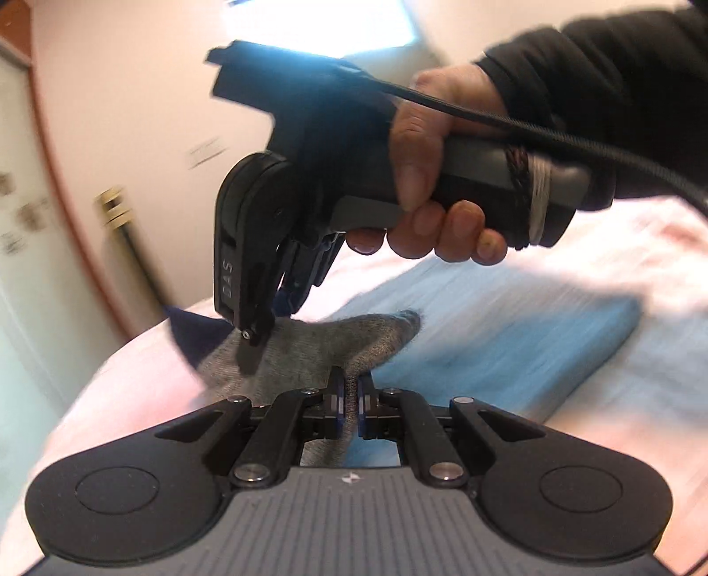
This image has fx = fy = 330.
What is the direct line distance between point <412, 450> and point <251, 36>, in feet? Leave out the unit.
6.2
So how far away from us is point <251, 36> in this picture, in feet? Leave out the unit.
4.2
Point <113, 343> — depth, in feet? Leave out the unit.
4.2
Is point <412, 450> further away from the camera than point <328, 27>? Reply YES or NO.
NO
Quick check: how far is point <332, 301> from point <391, 229>, in feet? Leave out the unit.
0.9
How far into the scene is point <332, 301>, counting from the camera, in feet? Leave out the unit.
1.4
is point <98, 285> closer than 9.5 feet to the camera
Reply YES or NO.
YES
